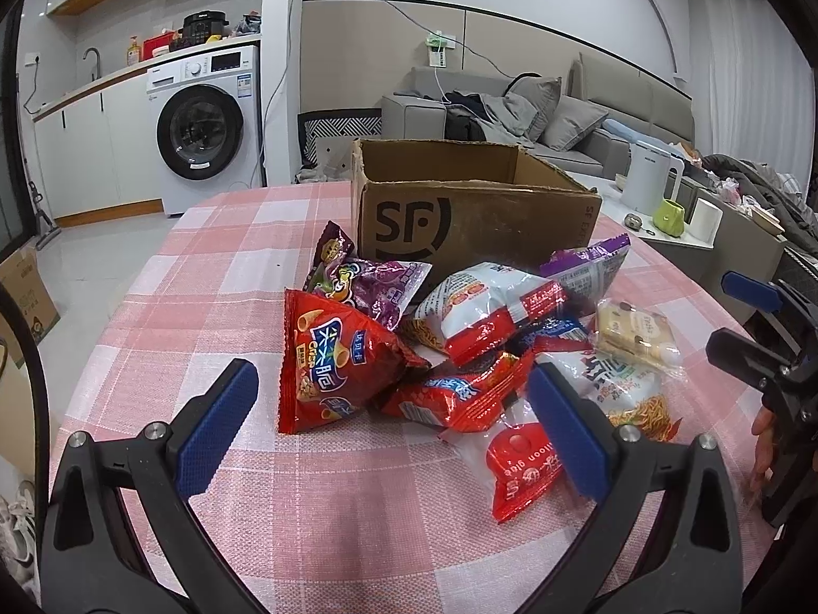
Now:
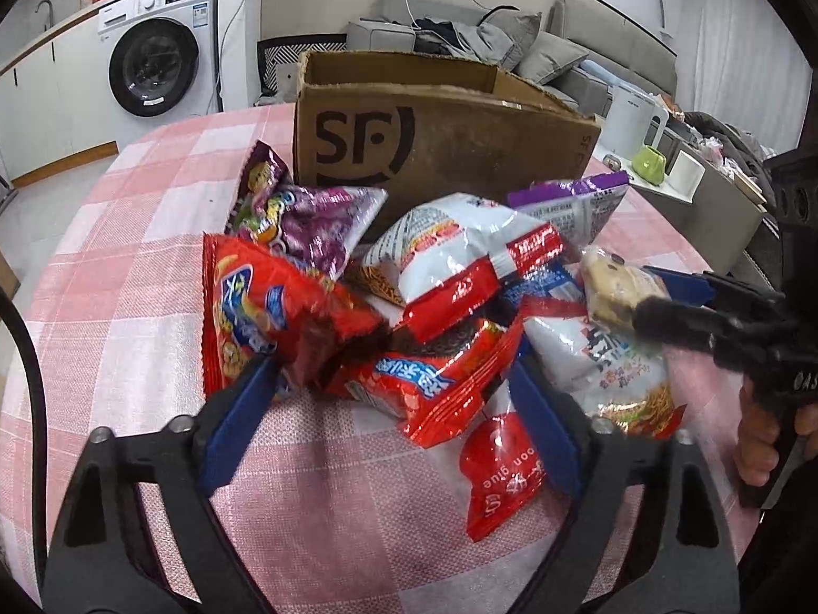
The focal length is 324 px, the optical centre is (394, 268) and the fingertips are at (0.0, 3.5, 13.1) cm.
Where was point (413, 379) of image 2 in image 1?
[451, 388]
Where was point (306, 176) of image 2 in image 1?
[367, 251]
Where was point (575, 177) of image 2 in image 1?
[584, 244]
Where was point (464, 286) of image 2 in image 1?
[488, 328]
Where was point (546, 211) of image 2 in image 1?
[570, 277]
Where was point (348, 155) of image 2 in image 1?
[400, 235]
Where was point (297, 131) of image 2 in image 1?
[361, 217]
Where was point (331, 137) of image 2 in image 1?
[388, 221]
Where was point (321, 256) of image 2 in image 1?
[379, 314]
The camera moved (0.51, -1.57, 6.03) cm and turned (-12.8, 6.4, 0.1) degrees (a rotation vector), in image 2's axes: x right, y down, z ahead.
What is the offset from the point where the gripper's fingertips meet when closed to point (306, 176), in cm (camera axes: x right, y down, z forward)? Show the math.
Match in image 1: (367, 251)
Lens distortion: too large to triangulate
Depth ~ 20.1 cm
Right of the camera ~ -5.8 cm
Down from the camera ~ -6.0 cm
From the fingertips = (right, down, depth) - fingertips = (-5.8, -6.0, 20.1) - (0.0, 3.5, 13.1) = (-5.8, -9.5, 7.0) cm
Would the fingertips close on that exact spot? no
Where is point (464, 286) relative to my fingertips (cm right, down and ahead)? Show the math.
Match in image 1: (488, 328)
Lens distortion: too large to triangulate
Depth ~ 14.1 cm
Right of the camera = (x - centre x) * depth / focal length = (464 - 394) * 14.1 / 324 = 3.0 cm
Down from the camera = (y - centre y) * depth / focal length = (286 - 268) * 14.1 / 324 = 0.8 cm
From the fingertips = (right, down, depth) - fingertips = (3.0, 0.8, 14.1) - (0.0, 3.5, 13.1) = (3.0, -2.7, 1.0) cm
Would the fingertips close on that exact spot? no
